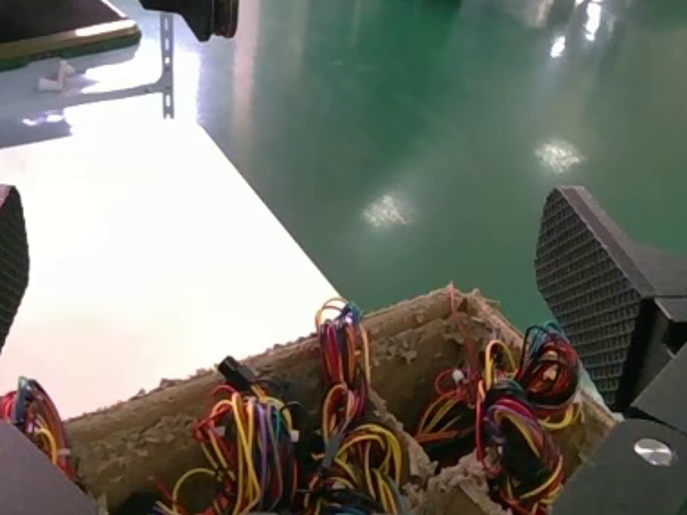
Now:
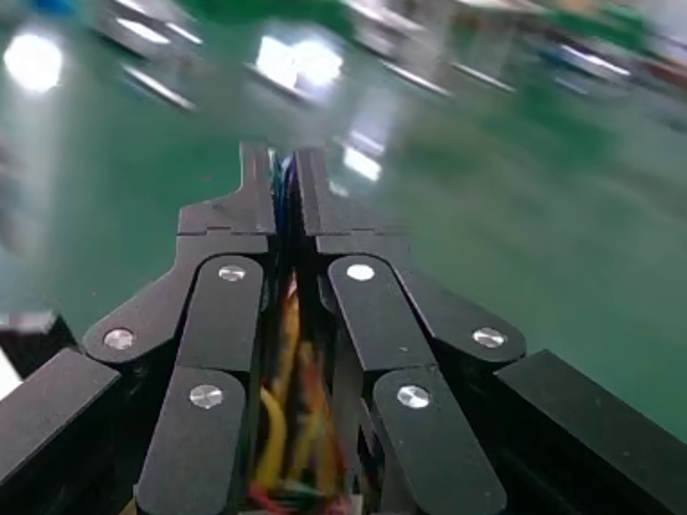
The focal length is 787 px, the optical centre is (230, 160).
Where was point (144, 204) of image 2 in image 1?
[360, 68]
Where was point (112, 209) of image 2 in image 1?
[328, 75]
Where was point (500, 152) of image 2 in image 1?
out of view
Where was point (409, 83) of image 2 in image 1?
out of view
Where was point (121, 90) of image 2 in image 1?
out of view
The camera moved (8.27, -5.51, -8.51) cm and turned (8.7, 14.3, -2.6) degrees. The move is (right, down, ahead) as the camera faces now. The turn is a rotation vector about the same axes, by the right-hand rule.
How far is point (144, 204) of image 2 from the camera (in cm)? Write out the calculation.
In image 1: (360, 68)
Lens distortion: small
Corrected for the turn = (360, 68) rotated by (-8.7, -14.3, 2.6) degrees = (163, 190)
Disparity in x = 163 − 144 = 19 px
Pixels from centre = 163 − 230 = -67 px
Depth = (focal length × move right − pixels from centre × move ahead) ÷ disparity = (787 × 8.27 − (-67) × (-8.51)) ÷ 19 = (6508.49 − 570.17) ÷ 19 = 5938.32 ÷ 19 = 312.5 cm
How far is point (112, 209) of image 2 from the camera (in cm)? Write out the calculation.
In image 1: (328, 75)
Lens distortion: small
Corrected for the turn = (328, 75) rotated by (-8.7, -14.3, 2.6) degrees = (131, 195)
Disparity in x = 131 − 112 = 19 px
Pixels from centre = 131 − 230 = -99 px
Depth = (focal length × move right − pixels from centre × move ahead) ÷ disparity = (787 × 8.27 − (-99) × (-8.51)) ÷ 19 = (6508.49 − 842.49) ÷ 19 = 5666 ÷ 19 = 298.2 cm
